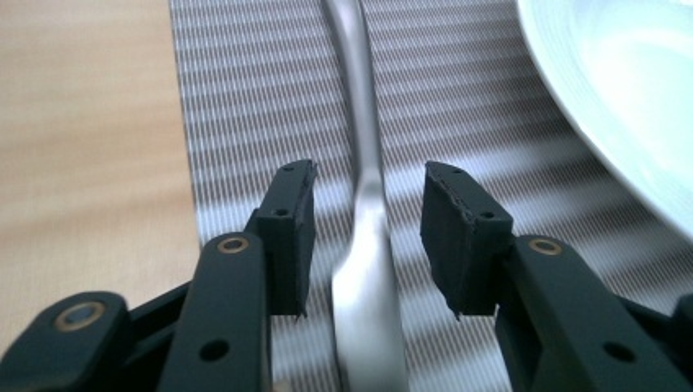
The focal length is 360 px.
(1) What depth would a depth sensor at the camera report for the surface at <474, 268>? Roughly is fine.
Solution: 7 cm
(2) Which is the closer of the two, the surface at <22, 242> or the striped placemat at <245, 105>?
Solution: The surface at <22, 242>
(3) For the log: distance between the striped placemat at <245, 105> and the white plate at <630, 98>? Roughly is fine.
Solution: 17 cm
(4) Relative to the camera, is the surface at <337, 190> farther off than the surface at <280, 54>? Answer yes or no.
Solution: No
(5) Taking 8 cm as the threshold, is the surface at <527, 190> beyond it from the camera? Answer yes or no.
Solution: Yes
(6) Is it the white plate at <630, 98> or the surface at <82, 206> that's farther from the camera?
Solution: The white plate at <630, 98>
